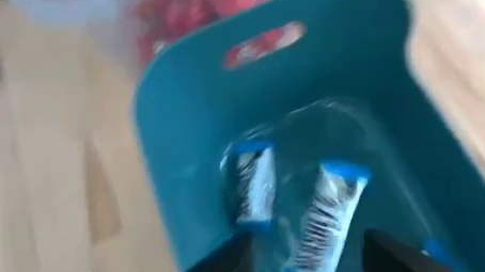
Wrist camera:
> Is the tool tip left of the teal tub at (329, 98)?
yes
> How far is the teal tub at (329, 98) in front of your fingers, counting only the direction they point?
9.0 inches
